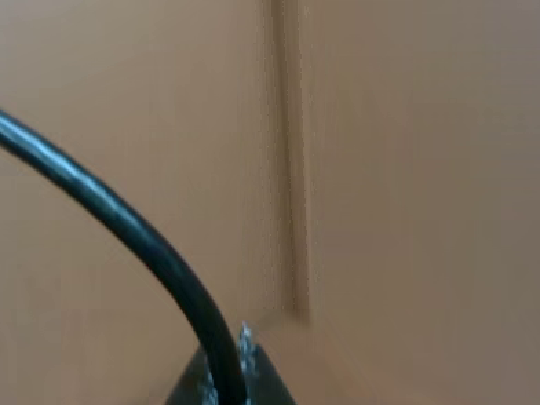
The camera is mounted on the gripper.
Which sits further from the lens, the point at column 178, row 154 or the point at column 482, row 119? Format: JSON
=> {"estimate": "point at column 178, row 154"}
What is the depth value of the point at column 318, row 64? [inches] Format: JSON
=> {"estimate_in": 25.4}
What's the distance from my viewpoint to the point at column 481, row 391? [inches] Format: JSON
=> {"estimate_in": 23.6}
what is distance of the point at column 328, row 280 to the camera
[inches] Format: JSON
=> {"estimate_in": 29.8}
